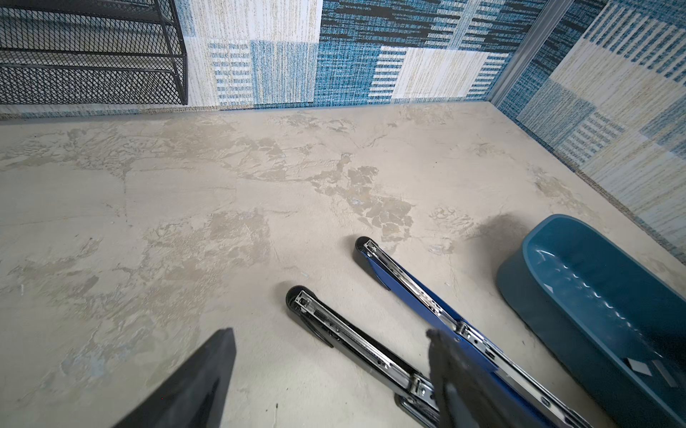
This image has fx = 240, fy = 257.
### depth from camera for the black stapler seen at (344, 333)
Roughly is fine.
23 cm

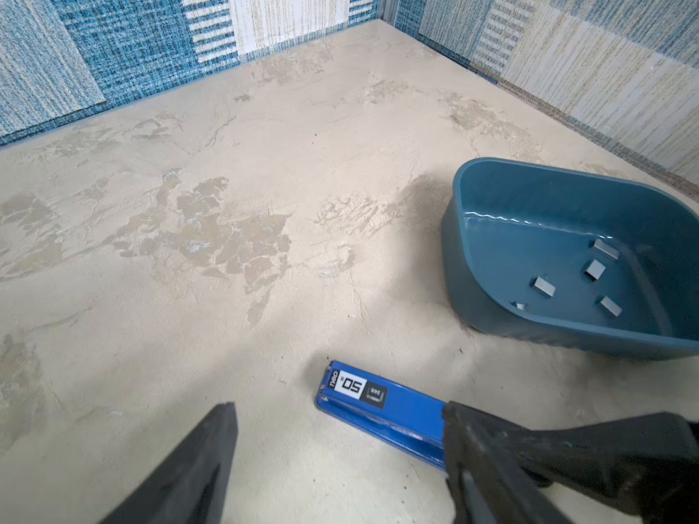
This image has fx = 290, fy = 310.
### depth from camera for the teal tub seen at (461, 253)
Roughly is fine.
24 cm

